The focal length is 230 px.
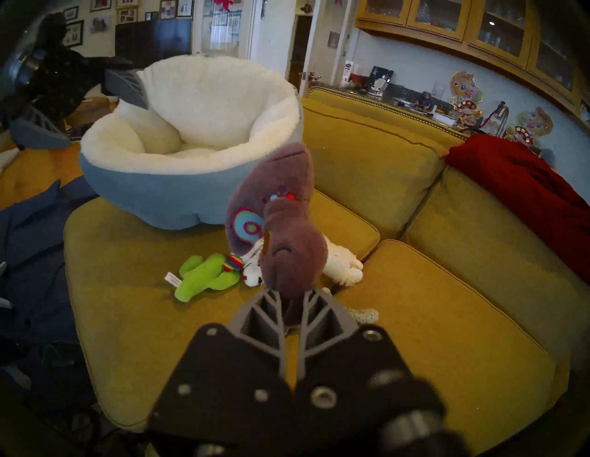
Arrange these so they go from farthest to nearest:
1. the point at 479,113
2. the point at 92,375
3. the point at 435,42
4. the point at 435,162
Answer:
the point at 479,113 > the point at 435,42 > the point at 435,162 > the point at 92,375

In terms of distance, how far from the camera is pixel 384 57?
170.2cm

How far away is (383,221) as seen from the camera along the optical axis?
0.65 meters

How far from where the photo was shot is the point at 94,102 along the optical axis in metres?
2.27

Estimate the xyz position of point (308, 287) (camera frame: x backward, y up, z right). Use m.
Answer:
(-0.105, -0.029, 0.008)

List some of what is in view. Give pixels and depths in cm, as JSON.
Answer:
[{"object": "purple toy", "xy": [281, 223], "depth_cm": 11.3}]

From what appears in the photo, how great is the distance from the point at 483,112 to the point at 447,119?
545mm

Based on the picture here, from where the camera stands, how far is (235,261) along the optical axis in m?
0.39

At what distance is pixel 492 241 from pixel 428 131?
43.0 centimetres

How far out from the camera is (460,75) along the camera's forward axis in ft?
4.56

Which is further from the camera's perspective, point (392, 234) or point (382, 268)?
point (392, 234)

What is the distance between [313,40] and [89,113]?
110.79 inches

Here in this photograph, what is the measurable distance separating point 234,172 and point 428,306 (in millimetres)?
446

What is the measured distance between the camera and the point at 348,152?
0.68 metres

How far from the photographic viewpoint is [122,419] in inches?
9.44

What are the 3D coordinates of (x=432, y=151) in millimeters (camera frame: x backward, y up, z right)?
(-580, 208, 392)

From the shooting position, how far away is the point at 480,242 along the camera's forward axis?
488 mm

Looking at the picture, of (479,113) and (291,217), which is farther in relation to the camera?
(479,113)
